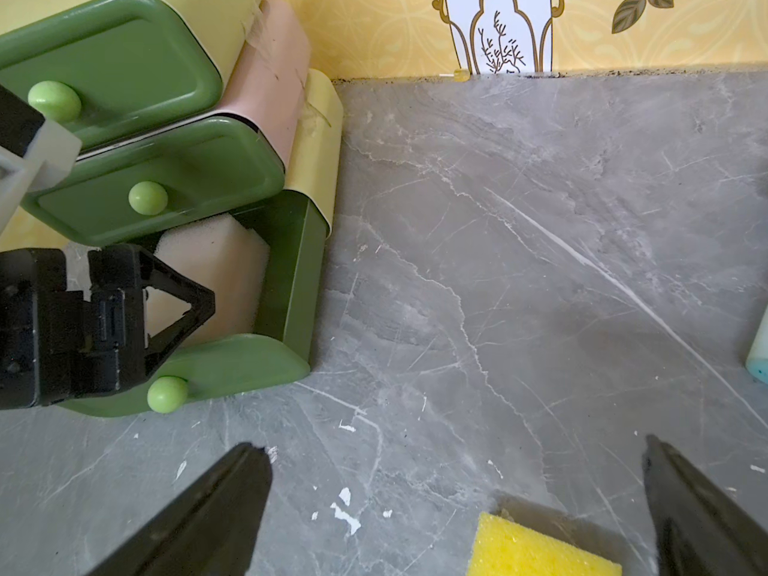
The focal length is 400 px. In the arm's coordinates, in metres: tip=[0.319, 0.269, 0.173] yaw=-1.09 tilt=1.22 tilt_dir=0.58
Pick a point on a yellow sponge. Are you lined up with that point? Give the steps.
Yellow sponge: at (520, 558)
Going straight down, the gripper lands at: (524, 551)
Offset right in the image ≈ -0.002 m
Offset up in the image ≈ -0.002 m
Image right, in the arm's axes = (cos(yaw), sin(yaw)) = (cos(-1.09), sin(-1.09)) = (0.462, -0.887)
Image up, in the arm's axes = (-sin(yaw), cos(yaw)) = (0.887, 0.462)
Move = offset right × image right + offset up × image up = -0.002 × (0.462, -0.887) + (-0.002) × (0.887, 0.462) = (-0.003, 0.001) m
Goal = tip + move = (0.319, 0.269) + (-0.003, 0.001) = (0.316, 0.270) m
Length of the move = √((-0.003)² + 0.001²) = 0.003 m
Lined up (within 0.02 m)? 0.003 < 0.02, so yes
